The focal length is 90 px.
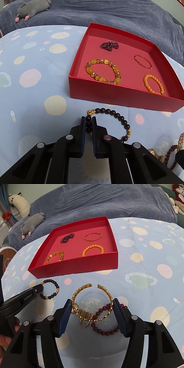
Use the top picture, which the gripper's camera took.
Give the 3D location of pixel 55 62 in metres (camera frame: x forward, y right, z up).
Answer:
(0.182, -0.076, 0.062)

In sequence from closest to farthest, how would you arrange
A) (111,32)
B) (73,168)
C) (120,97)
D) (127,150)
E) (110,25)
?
(127,150)
(73,168)
(120,97)
(111,32)
(110,25)

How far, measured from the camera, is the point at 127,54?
0.245 metres

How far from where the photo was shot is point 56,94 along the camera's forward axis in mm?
143

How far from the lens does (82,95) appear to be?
0.132m

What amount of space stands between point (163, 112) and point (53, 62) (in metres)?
0.258

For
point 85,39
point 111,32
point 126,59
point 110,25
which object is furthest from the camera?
point 110,25

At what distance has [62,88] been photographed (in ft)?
0.491

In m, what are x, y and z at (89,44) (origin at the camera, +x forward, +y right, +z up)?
(0.237, -0.007, 0.130)

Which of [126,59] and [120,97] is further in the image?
[126,59]

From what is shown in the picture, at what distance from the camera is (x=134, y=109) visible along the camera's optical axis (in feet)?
0.490

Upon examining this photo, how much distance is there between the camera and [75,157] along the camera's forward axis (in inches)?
2.57

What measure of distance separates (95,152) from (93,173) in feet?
0.193

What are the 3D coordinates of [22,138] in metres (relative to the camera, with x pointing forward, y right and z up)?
(0.094, -0.097, -0.064)

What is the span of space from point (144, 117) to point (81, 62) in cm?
16.3

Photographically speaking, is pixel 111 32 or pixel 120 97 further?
pixel 111 32

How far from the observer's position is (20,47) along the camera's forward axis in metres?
0.205

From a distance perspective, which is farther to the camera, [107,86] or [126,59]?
[126,59]

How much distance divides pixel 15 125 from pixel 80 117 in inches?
4.04

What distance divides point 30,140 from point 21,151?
0.079 feet

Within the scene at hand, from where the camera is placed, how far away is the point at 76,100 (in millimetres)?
143

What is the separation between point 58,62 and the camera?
0.182 meters

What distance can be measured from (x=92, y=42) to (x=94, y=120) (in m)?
0.221
